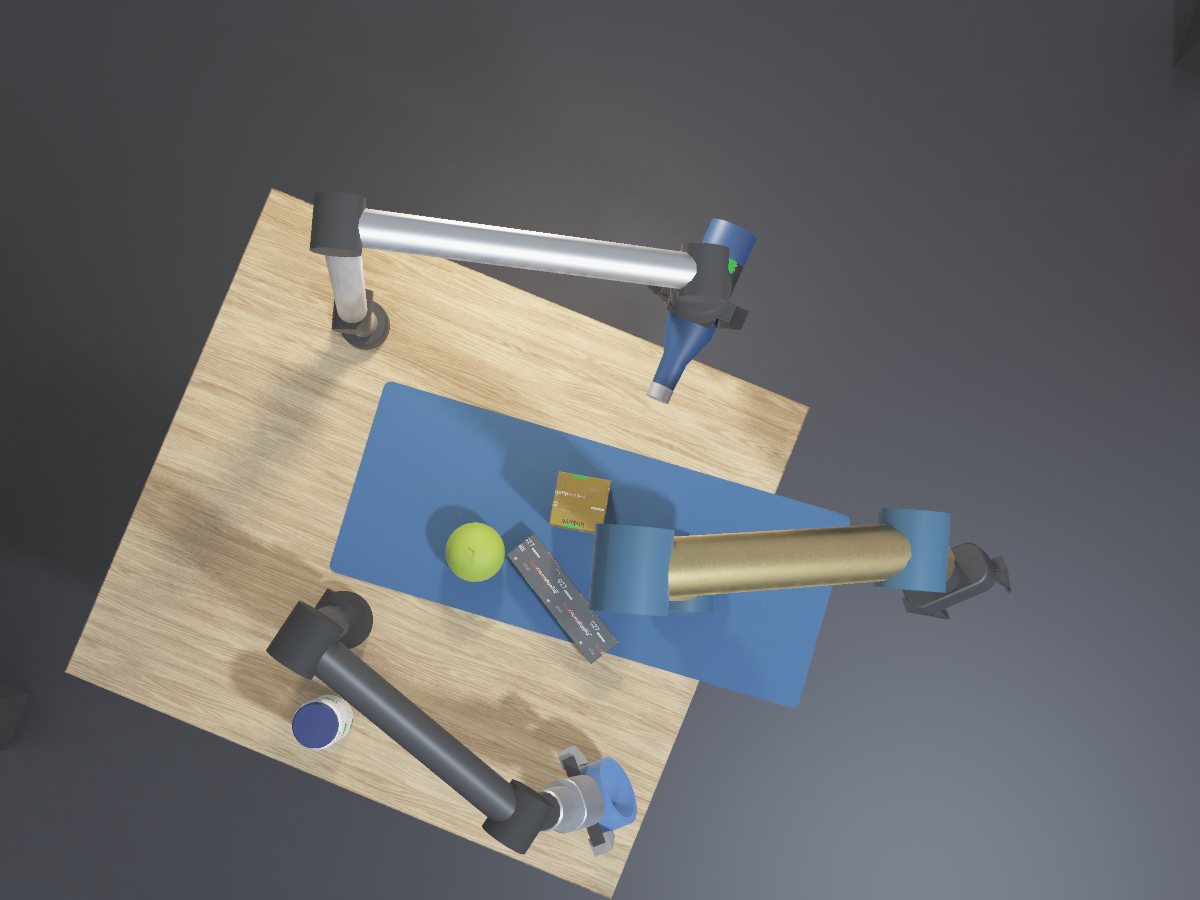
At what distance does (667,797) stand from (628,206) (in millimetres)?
1081

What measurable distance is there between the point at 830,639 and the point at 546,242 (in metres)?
1.658

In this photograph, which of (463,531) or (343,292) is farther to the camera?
(463,531)

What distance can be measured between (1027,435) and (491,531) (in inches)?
50.01

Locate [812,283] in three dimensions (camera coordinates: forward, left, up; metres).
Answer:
(3.476, -0.391, 0.306)

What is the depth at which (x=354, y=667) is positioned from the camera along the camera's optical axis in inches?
85.51

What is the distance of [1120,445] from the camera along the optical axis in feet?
11.340

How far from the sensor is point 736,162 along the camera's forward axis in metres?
3.491

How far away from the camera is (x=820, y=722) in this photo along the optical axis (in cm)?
342.0

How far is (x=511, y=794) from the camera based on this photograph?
2268 mm

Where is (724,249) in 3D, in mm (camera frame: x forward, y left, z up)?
(2006, -132, 213)

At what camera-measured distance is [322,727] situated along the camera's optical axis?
2.494 m

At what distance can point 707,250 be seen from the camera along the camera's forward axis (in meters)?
1.997

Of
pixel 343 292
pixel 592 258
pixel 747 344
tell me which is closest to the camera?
pixel 592 258

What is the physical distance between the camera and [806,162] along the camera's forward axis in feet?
11.454

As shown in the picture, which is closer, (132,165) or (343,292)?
(343,292)

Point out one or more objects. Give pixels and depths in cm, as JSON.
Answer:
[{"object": "jar", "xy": [322, 721], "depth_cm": 249.5}]

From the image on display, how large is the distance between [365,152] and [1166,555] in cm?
164.3
